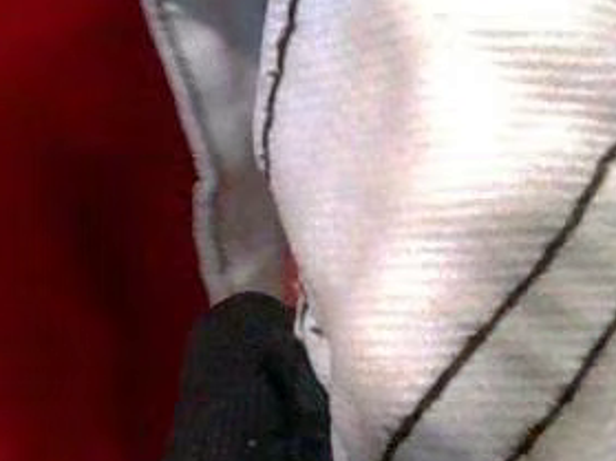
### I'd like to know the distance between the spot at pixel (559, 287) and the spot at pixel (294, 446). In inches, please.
That's roughly 0.9 inches.

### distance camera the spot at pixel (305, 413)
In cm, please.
That's 6.7 centimeters.

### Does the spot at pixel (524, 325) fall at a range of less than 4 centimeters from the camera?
no

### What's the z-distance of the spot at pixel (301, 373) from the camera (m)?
Its depth is about 0.071 meters.

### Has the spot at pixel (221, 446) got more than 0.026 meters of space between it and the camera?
yes

